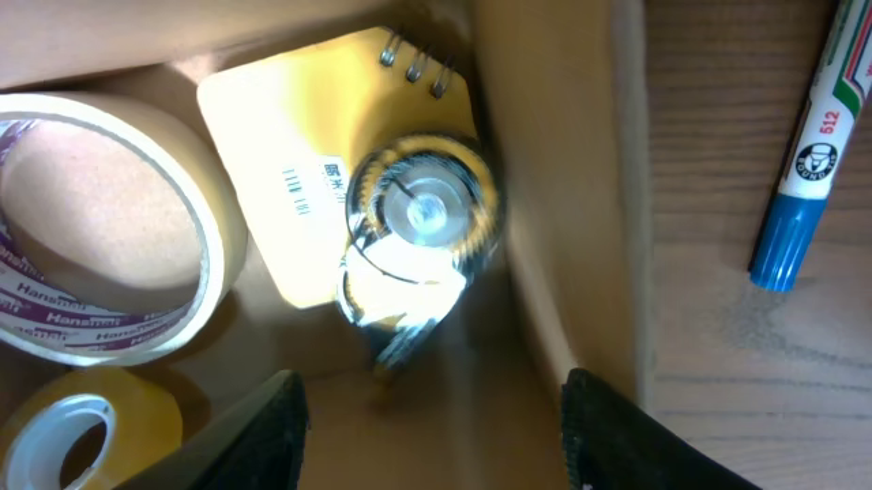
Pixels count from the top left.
Tell me whether the marker at (842, 76) is left or right of the end effector.
Options: right | left
right
How far are the tips of the gripper jaws from the yellow tape roll at (101, 395)?
Options: 12 cm | 7 cm
12 cm
Is the gripper going to be short of the marker at (842, 76) even after moving 20 cm in the direction it points?
Options: Yes | No
No
My hand camera: how far up or down to the marker at (842, 76) from my aim?
Options: 6 cm up | 6 cm down
6 cm up
